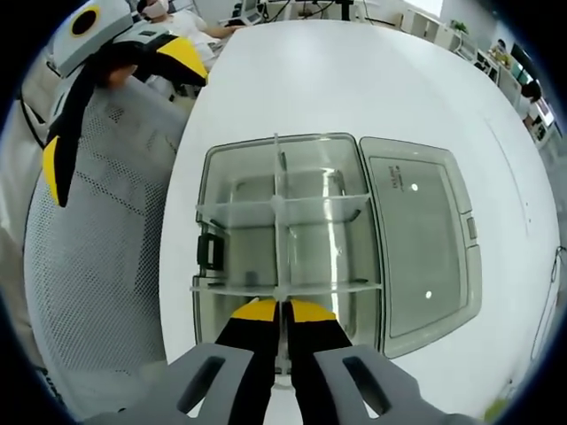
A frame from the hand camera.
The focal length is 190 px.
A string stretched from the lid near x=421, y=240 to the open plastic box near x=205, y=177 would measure 17.0 cm.
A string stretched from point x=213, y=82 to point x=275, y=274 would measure 32.1 cm.
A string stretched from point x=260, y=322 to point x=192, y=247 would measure 11.7 cm.
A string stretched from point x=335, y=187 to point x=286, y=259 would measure 7.6 cm.
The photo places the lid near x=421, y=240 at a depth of 11.3 cm.
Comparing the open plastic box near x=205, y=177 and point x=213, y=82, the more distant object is point x=213, y=82.
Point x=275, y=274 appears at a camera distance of 14.5 cm.
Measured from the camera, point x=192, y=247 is 16.3 cm away.
